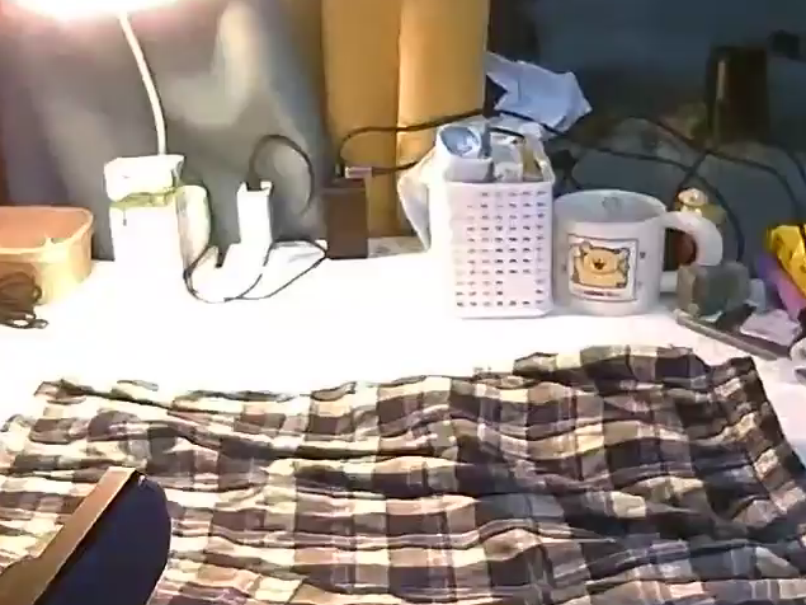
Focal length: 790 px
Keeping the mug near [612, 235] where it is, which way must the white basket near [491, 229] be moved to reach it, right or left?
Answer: Right.
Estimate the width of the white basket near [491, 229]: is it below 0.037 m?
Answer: Nope.
